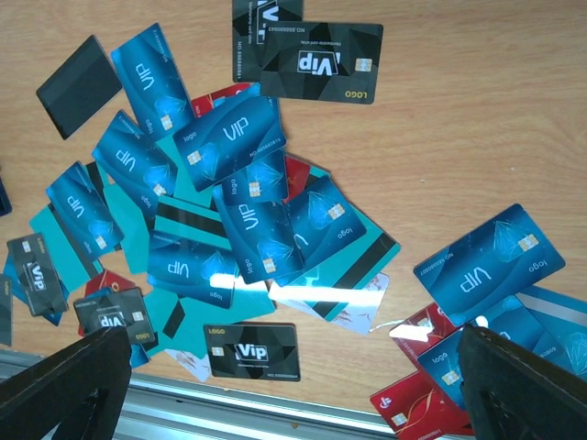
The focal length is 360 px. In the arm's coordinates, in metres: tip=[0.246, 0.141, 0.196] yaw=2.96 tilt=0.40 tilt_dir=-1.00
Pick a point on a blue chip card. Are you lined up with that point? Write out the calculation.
Blue chip card: pixel (506, 256)
Spot straight below the gripper: (363, 225)
Error right in the picture ≈ 0.099 m
Error up in the picture ≈ -0.017 m
Picture right, in the arm's axes = (cos(yaw), sin(yaw)) = (cos(2.96), sin(2.96)) = (-0.984, 0.181)
Picture up, in the arm's axes = (-sin(yaw), cos(yaw)) = (-0.181, -0.984)
Move = error right × picture right + error up × picture up = 0.099 × (-0.984, 0.181) + (-0.017) × (-0.181, -0.984) = (-0.094, 0.035) m
New position = tip + move = (0.246, 0.141) + (-0.094, 0.035) = (0.152, 0.176) m
Distance to move = √((-0.094)² + 0.035²) = 0.100 m
Lined up (within 0.02 m)? 0.100 ≥ 0.02, so no
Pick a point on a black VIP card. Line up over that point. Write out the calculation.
Black VIP card: pixel (323, 61)
Spot straight below the gripper: (363, 225)
Error right in the picture ≈ -0.032 m
Error up in the picture ≈ 0.118 m
Picture right, in the arm's axes = (cos(yaw), sin(yaw)) = (cos(2.96), sin(2.96)) = (-0.984, 0.181)
Picture up, in the arm's axes = (-sin(yaw), cos(yaw)) = (-0.181, -0.984)
Move = error right × picture right + error up × picture up = -0.032 × (-0.984, 0.181) + 0.118 × (-0.181, -0.984) = (0.010, -0.122) m
New position = tip + move = (0.246, 0.141) + (0.010, -0.122) = (0.256, 0.019) m
Distance to move = √(0.010² + (-0.122)²) = 0.122 m
Lined up before the move (within 0.02 m)? 0.122 ≥ 0.02, so no
